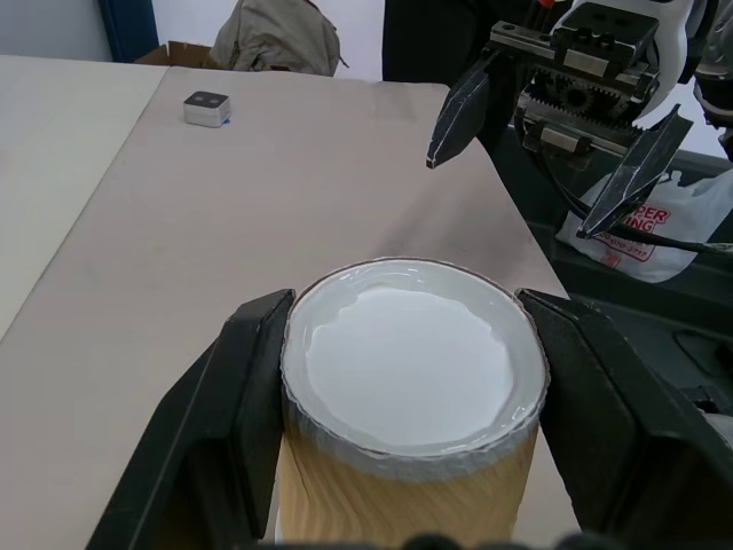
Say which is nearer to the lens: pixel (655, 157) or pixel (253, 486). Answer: pixel (253, 486)
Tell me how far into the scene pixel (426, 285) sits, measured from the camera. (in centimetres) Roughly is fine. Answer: 10
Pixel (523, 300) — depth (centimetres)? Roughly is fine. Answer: 10
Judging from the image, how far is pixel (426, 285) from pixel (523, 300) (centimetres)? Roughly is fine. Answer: 2
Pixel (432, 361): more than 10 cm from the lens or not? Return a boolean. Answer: False
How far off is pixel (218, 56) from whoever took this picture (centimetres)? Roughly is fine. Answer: 100
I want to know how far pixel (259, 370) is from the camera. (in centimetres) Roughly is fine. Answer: 7
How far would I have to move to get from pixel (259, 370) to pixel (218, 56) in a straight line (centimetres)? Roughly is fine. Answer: 111
